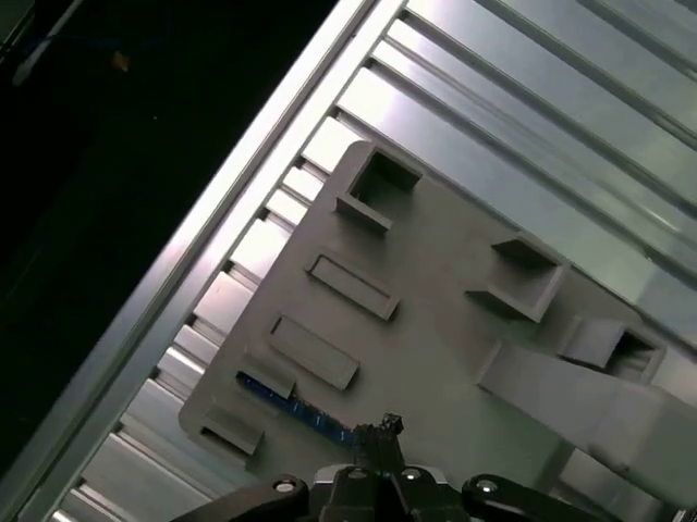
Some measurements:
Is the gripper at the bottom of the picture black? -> Yes, the gripper is mostly black.
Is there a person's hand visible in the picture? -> No, no hand can be seen.
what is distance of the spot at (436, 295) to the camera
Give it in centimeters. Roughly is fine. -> 26
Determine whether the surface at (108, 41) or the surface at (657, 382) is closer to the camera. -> surface at (657, 382)
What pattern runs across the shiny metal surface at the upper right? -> Parallel diagonal grooves
